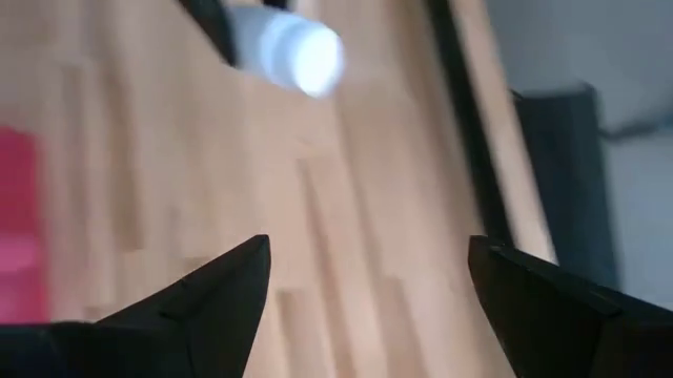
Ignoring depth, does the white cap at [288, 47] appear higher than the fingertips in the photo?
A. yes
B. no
A
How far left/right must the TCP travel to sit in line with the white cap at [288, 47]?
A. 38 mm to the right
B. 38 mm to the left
B
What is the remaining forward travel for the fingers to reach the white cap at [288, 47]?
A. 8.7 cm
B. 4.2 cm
A
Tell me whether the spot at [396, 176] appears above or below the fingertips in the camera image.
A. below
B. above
B
